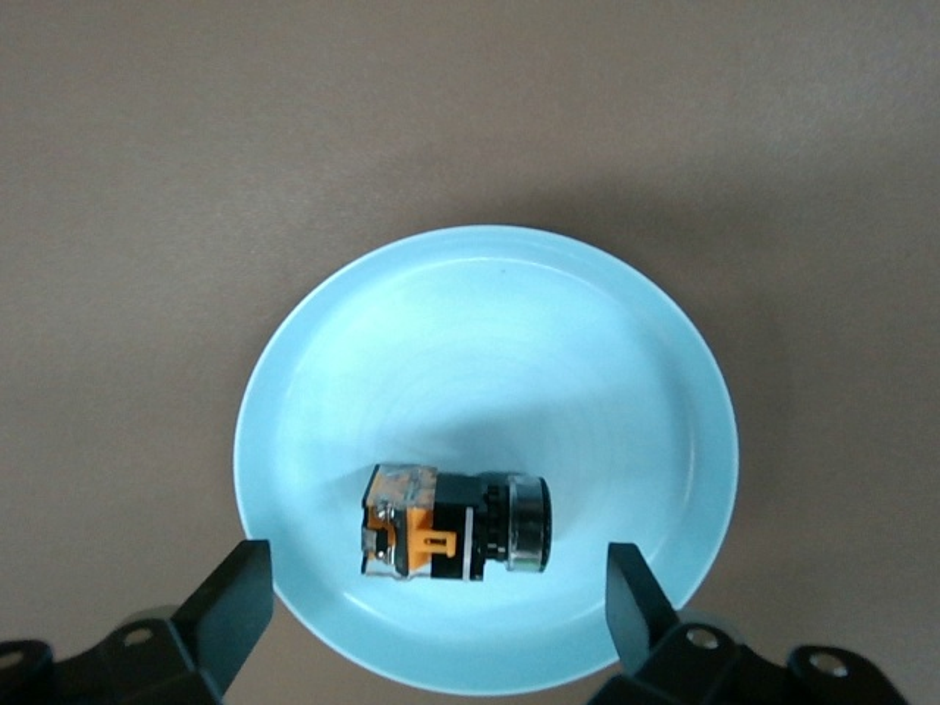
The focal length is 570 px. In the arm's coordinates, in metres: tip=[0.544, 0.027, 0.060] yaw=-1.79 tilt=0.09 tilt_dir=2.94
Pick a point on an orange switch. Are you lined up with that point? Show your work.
Orange switch: pixel (448, 523)
Spot straight below the gripper: (444, 523)
Offset right in the image ~ 0.002 m
Offset up in the image ~ 0.000 m
Image right, in the arm's axes = (cos(yaw), sin(yaw)) = (cos(-1.79), sin(-1.79)) = (-0.217, -0.976)
Image up, in the arm's axes = (-sin(yaw), cos(yaw)) = (0.976, -0.217)
Move = offset right * image right + offset up * image up = 0.002 * (-0.217, -0.976) + 0.000 * (0.976, -0.217) = (0.000, -0.002) m
New position = tip + move = (0.544, 0.027) + (0.000, -0.002) = (0.544, 0.025) m
Distance to move = sqrt(0.000**2 + (-0.002)**2) = 0.002 m
Lined up (within 0.02 m)? 0.002 < 0.02, so yes
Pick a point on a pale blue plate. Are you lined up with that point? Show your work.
Pale blue plate: pixel (485, 354)
Spot straight below the gripper: (444, 523)
Offset right in the image ~ 0.016 m
Offset up in the image ~ 0.054 m
Image right, in the arm's axes = (cos(yaw), sin(yaw)) = (cos(-1.79), sin(-1.79)) = (-0.217, -0.976)
Image up, in the arm's axes = (-sin(yaw), cos(yaw)) = (0.976, -0.217)
Move = offset right * image right + offset up * image up = 0.016 * (-0.217, -0.976) + 0.054 * (0.976, -0.217) = (0.049, -0.027) m
New position = tip + move = (0.544, 0.027) + (0.049, -0.027) = (0.593, 0.000) m
Distance to move = sqrt(0.049**2 + (-0.027)**2) = 0.056 m
Lined up (within 0.02 m)? 0.056 >= 0.02, so no
